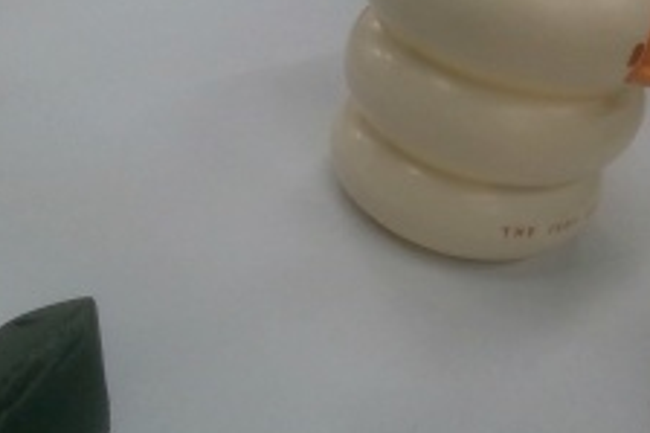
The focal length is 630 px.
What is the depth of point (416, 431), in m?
0.171
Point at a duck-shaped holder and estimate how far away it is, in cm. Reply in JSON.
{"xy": [512, 45], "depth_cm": 16.3}
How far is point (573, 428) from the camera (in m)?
0.179
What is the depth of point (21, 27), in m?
0.298
